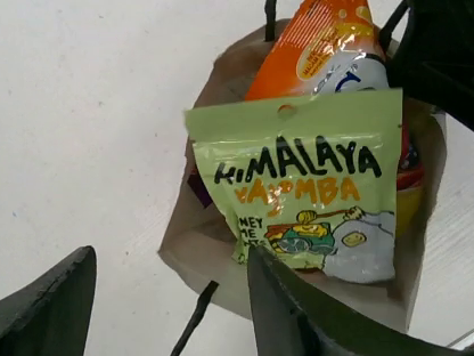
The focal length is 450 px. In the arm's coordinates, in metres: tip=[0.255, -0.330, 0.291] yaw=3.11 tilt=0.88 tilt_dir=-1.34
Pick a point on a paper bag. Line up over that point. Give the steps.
Paper bag: pixel (198, 241)
Where the gripper would land: (222, 228)
Error right in the picture ≈ -0.018 m
Error up in the picture ≈ -0.010 m
Picture right, in the arm's axes = (cos(yaw), sin(yaw)) = (cos(3.11), sin(3.11)) = (-1.000, 0.032)
Picture up, in the arm's axes = (-sin(yaw), cos(yaw)) = (-0.032, -1.000)
Move = error right · picture right + error up · picture up = -0.018 · (-1.000, 0.032) + (-0.010) · (-0.032, -1.000) = (0.018, 0.009) m
Goal = tip + move = (0.255, -0.330) + (0.018, 0.009) = (0.273, -0.321) m
Length of the move = √(0.018² + 0.009²) = 0.02012 m
Lined up before the move (within 0.02 m)? 0.02012 ≥ 0.02, so no
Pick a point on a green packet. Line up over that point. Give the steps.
Green packet: pixel (297, 170)
Where the gripper would land: (222, 228)
Error right in the picture ≈ 0.037 m
Error up in the picture ≈ 0.028 m
Picture right, in the arm's axes = (cos(yaw), sin(yaw)) = (cos(3.11), sin(3.11)) = (-1.000, 0.032)
Picture up, in the arm's axes = (-sin(yaw), cos(yaw)) = (-0.032, -1.000)
Move = error right · picture right + error up · picture up = 0.037 · (-1.000, 0.032) + 0.028 · (-0.032, -1.000) = (-0.038, -0.027) m
Goal = tip + move = (0.255, -0.330) + (-0.038, -0.027) = (0.217, -0.357) m
Length of the move = √((-0.038)² + (-0.027)²) = 0.047 m
Lined up before the move (within 0.02 m)? 0.047 ≥ 0.02, so no
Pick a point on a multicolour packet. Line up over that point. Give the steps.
Multicolour packet: pixel (328, 53)
Where the gripper would land: (222, 228)
Error right in the picture ≈ 0.050 m
Error up in the picture ≈ 0.079 m
Picture right, in the arm's axes = (cos(yaw), sin(yaw)) = (cos(3.11), sin(3.11)) = (-1.000, 0.032)
Picture up, in the arm's axes = (-sin(yaw), cos(yaw)) = (-0.032, -1.000)
Move = error right · picture right + error up · picture up = 0.050 · (-1.000, 0.032) + 0.079 · (-0.032, -1.000) = (-0.053, -0.077) m
Goal = tip + move = (0.255, -0.330) + (-0.053, -0.077) = (0.202, -0.407) m
Length of the move = √((-0.053)² + (-0.077)²) = 0.093 m
Lined up before the move (within 0.02 m)? 0.093 ≥ 0.02, so no
